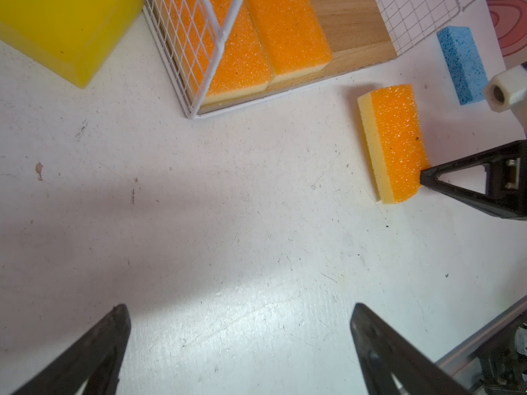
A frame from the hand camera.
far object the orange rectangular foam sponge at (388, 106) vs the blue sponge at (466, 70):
blue sponge
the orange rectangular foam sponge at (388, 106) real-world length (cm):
11.6
